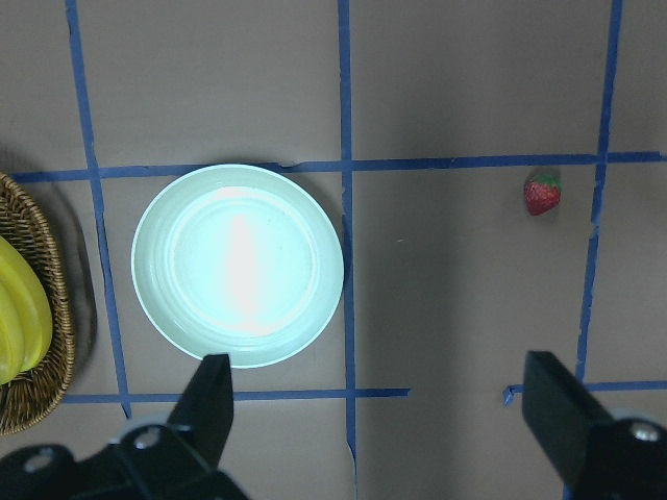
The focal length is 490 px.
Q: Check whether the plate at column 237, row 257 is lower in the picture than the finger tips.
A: No.
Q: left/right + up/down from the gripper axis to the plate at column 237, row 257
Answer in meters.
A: Move 0.119 metres left and 0.034 metres down.
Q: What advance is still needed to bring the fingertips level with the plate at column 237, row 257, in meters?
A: 0.306 metres from the fingertips.
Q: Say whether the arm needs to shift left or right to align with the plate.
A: Easy: left.
